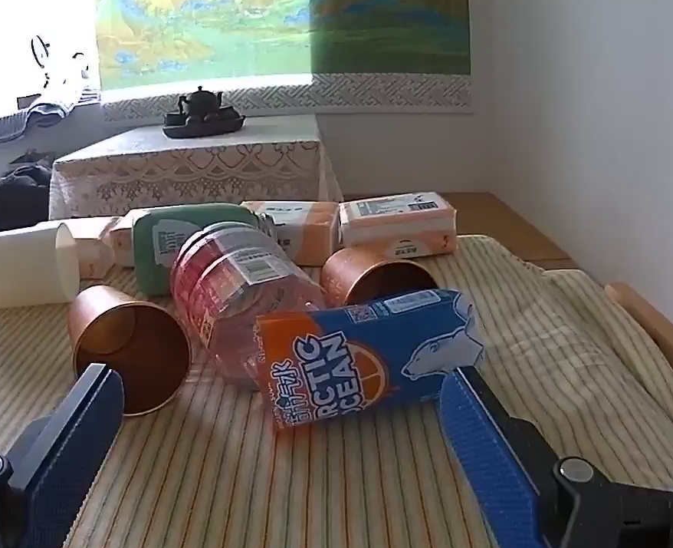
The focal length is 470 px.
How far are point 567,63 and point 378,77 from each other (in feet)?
2.52

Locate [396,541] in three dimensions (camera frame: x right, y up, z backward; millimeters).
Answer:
(30, -120, -189)

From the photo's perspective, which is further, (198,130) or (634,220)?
(198,130)

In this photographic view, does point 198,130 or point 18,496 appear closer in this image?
point 18,496

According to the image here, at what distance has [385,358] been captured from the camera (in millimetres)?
241

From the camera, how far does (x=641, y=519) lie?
0.06m

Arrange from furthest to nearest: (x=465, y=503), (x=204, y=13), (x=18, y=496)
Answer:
(x=204, y=13), (x=465, y=503), (x=18, y=496)

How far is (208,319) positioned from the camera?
10.54 inches

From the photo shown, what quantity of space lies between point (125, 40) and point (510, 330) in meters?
1.75

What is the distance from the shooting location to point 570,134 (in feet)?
3.79

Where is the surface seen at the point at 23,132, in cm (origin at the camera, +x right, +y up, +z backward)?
(-127.8, 57.2, -157.5)

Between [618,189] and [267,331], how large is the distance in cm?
104.7

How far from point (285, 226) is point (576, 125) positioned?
40.89 inches

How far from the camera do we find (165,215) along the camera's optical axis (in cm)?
38.8

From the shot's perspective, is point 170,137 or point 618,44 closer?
point 618,44

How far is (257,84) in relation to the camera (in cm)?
164.4

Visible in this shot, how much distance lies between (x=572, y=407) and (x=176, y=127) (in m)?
1.26

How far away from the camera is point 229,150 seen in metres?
1.08

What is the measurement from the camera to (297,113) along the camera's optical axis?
1705 millimetres

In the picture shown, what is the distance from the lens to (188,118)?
1242 mm

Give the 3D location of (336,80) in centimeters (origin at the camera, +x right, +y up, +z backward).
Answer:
(1.3, 71.5, -166.6)

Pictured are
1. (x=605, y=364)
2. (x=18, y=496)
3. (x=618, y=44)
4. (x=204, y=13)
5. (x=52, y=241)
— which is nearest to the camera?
(x=18, y=496)

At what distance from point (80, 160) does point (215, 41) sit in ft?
2.58
